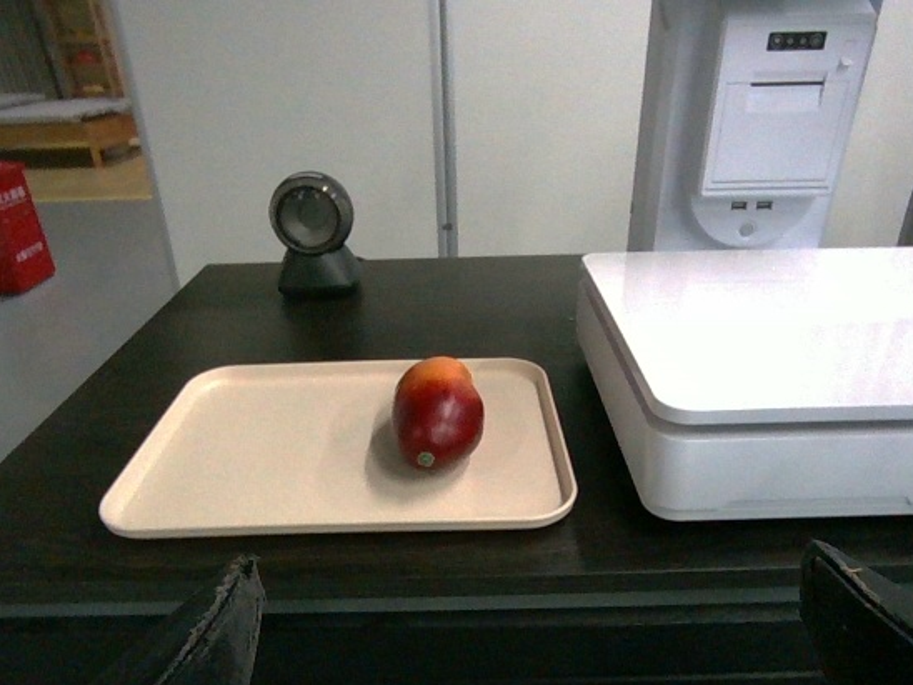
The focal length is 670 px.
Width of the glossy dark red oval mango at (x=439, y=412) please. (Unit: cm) ~6.5 cm
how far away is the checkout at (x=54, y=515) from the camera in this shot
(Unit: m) ~0.436 m
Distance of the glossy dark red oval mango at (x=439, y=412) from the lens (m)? ~0.441 m
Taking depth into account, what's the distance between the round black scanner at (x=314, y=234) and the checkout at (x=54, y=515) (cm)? ~42.4 cm
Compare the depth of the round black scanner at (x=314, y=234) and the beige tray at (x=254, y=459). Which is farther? The round black scanner
